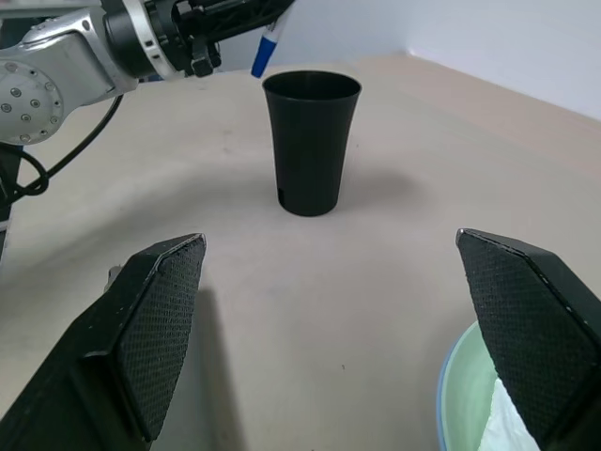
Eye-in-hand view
How far away from the viewer does the cup at (312, 141) sit? Use m.
Answer:
0.280 m
For this image, is the point at (472, 349) less than 0.3 m away from the camera? Write 1 for yes and 0 for no.
Answer:
1
The point at (118, 395) vs the point at (401, 293): is the first one farther from the camera? Write 1 for yes and 0 for no.
Answer:
0
Compute the norm of the vector from the cup at (312, 141) to the point at (484, 309). Use m.
Answer:
0.212 m
Would the point at (242, 374) be more than 0.5 m from the camera in this shot? Write 1 for yes and 0 for no.
Answer:
0
How far into the scene is the point at (492, 250), counting from the camera? Use m.
Answer:
0.085 m
